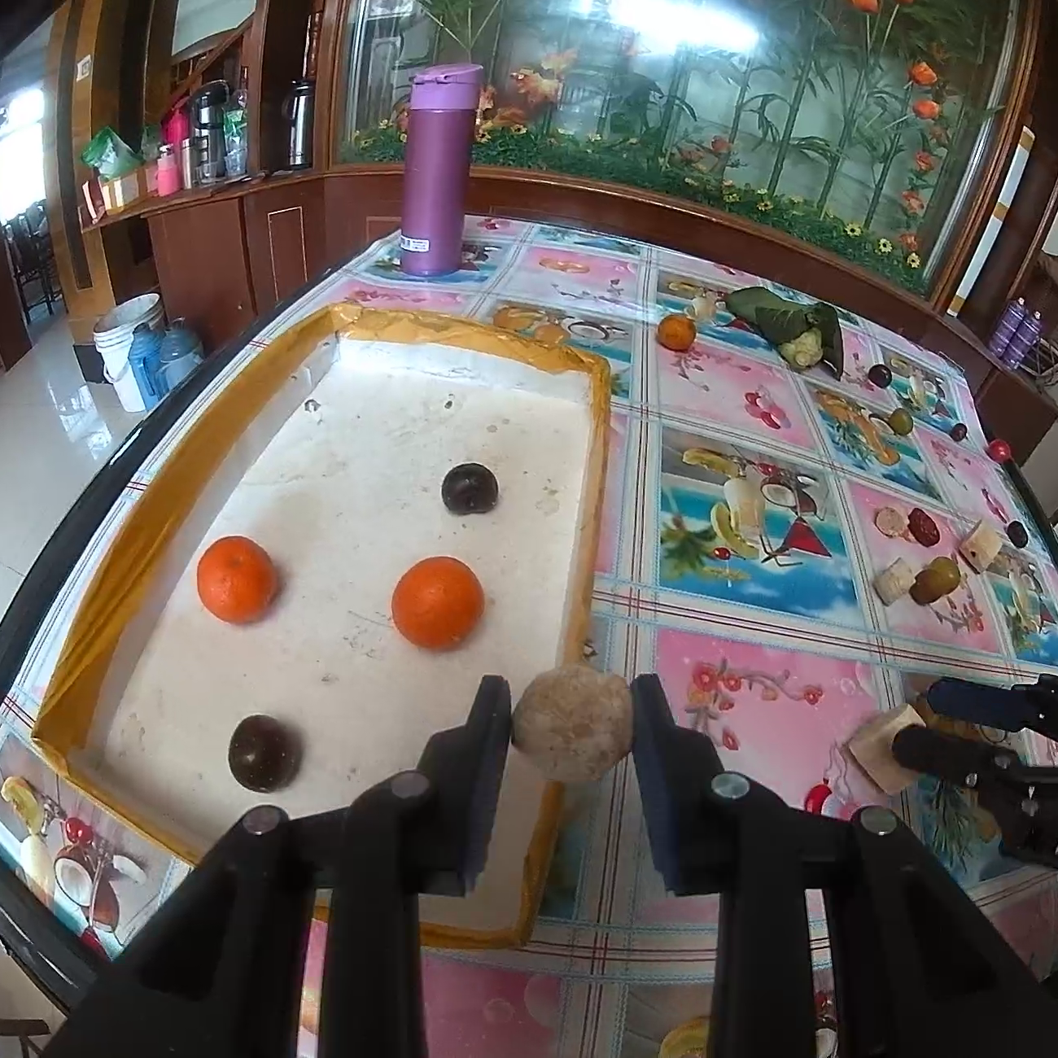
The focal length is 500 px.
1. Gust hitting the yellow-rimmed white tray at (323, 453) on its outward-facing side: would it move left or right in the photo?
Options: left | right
right
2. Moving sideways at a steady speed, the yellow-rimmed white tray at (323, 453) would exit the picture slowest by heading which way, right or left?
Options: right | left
right
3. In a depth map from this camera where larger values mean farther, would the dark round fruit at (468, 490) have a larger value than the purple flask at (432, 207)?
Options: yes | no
no
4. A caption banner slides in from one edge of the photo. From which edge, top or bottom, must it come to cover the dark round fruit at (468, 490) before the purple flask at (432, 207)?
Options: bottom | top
bottom
